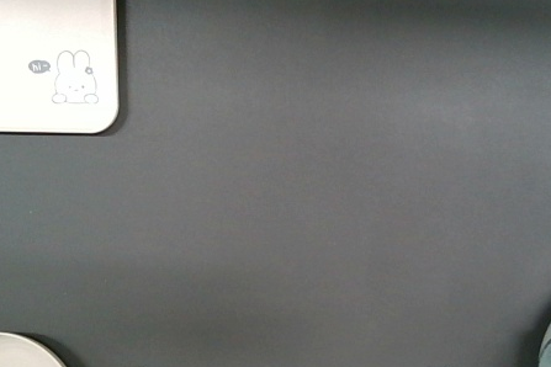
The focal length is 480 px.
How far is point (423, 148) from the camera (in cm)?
55.0
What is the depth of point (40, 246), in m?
0.61
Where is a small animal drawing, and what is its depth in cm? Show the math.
Pixel: (77, 86)
Endpoints: (75, 54), (75, 102)
Apparent span = 102 − 54 = 48 px
True span ≈ 5.7 cm
Distance = focal length × true span / apparent span = 480 × 5.7 / 48 = 57.0 cm
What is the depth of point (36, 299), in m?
0.62
